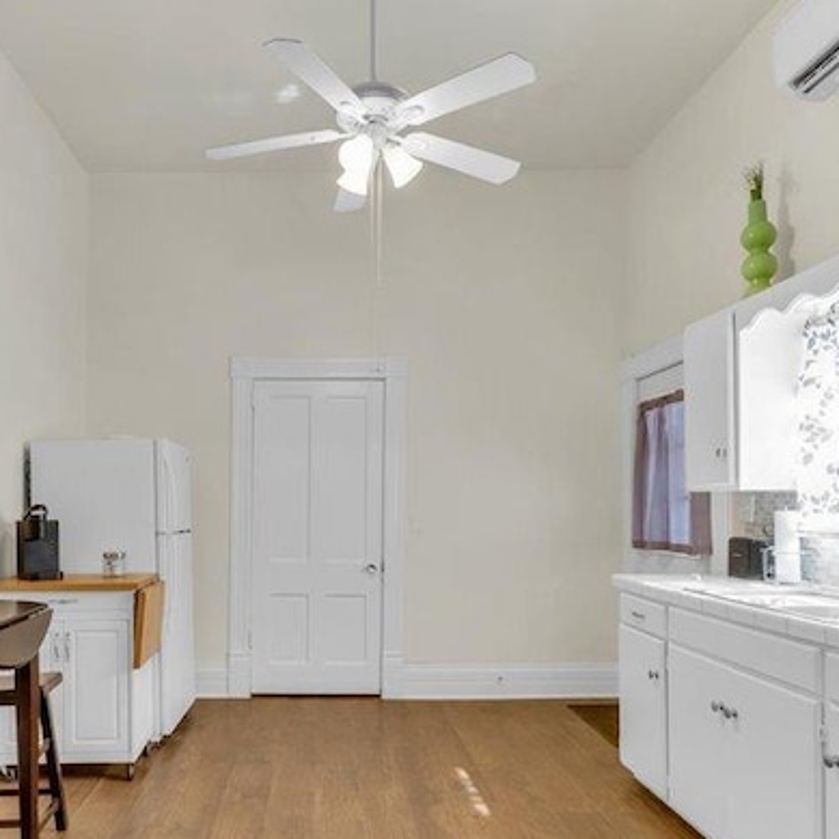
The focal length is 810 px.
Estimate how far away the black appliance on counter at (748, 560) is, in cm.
348.8
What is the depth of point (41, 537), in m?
3.736
